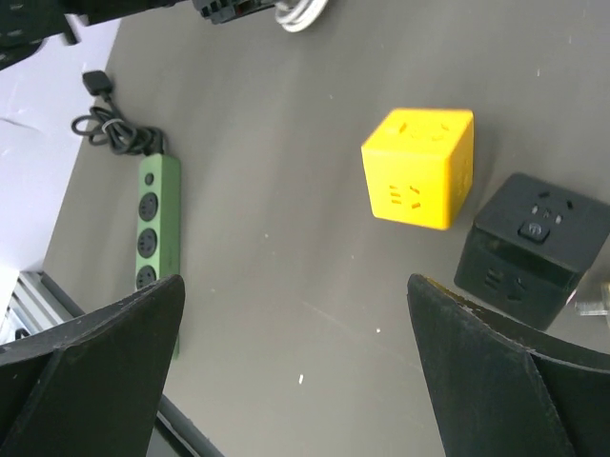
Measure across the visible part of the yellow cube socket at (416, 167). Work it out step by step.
Physical size: about 8.3 cm
Edge pixels: (415, 225), (418, 109)
Size in pixels = sqrt((418 - 415)^2 + (225 - 109)^2) = 116 px
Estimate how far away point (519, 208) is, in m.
0.209
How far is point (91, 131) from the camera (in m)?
0.546
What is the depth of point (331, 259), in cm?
34.4
